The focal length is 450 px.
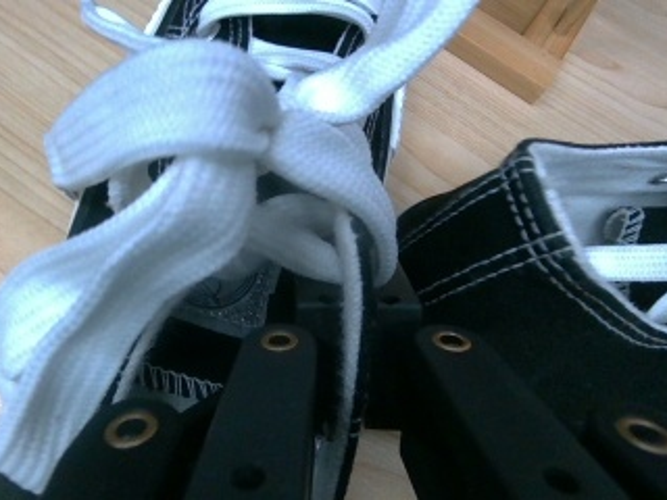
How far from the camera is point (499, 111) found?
200mm

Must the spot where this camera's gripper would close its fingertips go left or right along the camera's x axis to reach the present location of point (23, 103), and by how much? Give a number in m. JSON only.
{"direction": "left", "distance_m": 0.107}

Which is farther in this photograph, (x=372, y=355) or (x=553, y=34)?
(x=553, y=34)

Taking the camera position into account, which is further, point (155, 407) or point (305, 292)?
point (305, 292)

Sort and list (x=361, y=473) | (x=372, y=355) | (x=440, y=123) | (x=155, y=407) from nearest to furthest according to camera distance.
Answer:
(x=155, y=407) → (x=372, y=355) → (x=361, y=473) → (x=440, y=123)

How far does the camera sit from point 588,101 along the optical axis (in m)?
0.215

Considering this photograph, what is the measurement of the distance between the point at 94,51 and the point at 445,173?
0.466 feet

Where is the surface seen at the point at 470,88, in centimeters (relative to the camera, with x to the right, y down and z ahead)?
(5.8, -7.0, 20.1)

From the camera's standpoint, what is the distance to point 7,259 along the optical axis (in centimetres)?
12.8

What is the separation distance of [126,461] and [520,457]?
4.5cm

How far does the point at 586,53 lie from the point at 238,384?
0.240 meters

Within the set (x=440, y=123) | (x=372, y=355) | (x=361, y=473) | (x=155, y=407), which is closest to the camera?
(x=155, y=407)

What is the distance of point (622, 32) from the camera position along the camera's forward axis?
0.785 ft

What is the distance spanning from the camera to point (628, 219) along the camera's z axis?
14.3 centimetres

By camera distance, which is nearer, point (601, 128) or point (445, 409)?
point (445, 409)

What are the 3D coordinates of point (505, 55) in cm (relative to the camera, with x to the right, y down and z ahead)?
(7.3, -8.4, 20.0)

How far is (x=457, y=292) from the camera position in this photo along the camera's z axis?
0.320 feet

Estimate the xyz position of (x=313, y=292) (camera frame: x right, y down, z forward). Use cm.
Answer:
(-0.4, 0.8, 8.6)

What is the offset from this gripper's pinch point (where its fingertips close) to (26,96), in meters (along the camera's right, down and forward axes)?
(-0.107, -0.063, 0.037)

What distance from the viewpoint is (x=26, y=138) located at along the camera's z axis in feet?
0.472

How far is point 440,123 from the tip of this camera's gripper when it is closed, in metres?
0.107

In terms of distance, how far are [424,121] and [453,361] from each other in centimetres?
13.7

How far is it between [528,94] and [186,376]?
18.3cm

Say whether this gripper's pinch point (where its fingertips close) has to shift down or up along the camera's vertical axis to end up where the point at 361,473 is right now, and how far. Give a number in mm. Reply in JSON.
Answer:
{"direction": "down", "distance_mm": 57}

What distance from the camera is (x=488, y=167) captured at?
187mm

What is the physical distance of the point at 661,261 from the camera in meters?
0.121

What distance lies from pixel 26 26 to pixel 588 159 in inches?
7.68
